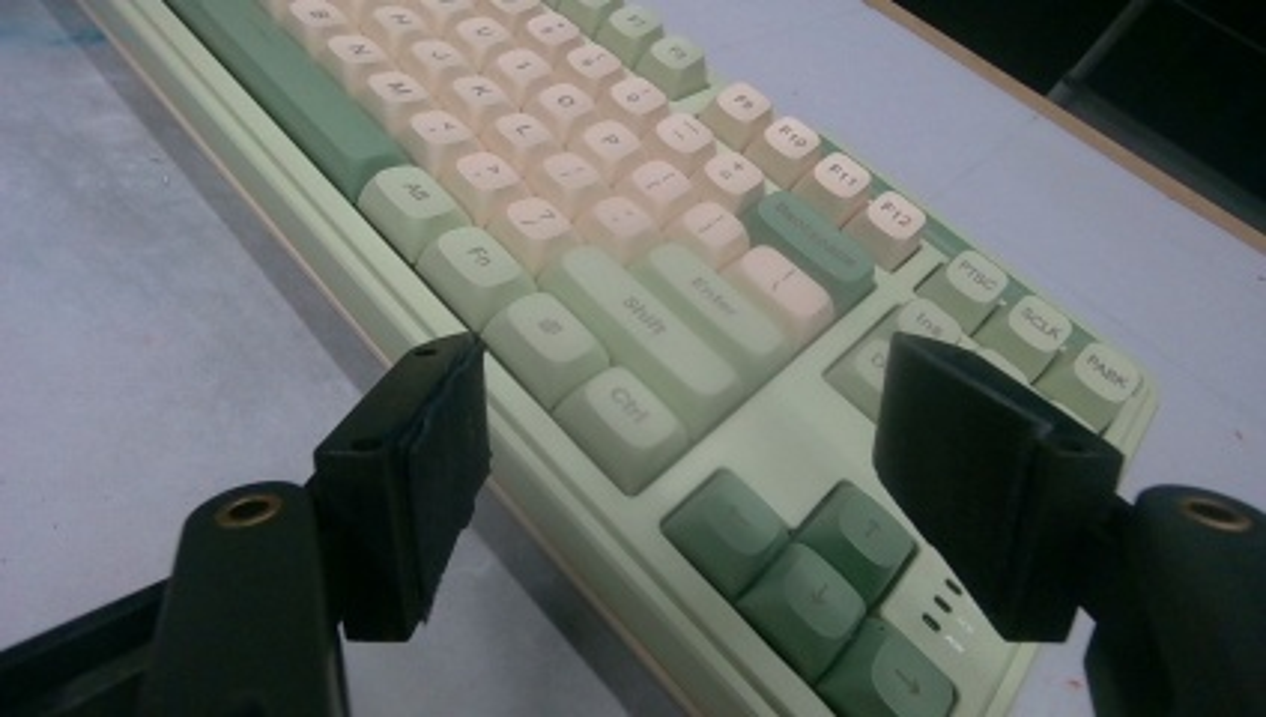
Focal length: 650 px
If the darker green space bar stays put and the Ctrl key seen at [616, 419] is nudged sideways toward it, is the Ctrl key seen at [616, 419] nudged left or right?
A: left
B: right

A

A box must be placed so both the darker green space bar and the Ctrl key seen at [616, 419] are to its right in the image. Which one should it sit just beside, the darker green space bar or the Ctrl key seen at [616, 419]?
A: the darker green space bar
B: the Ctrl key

A

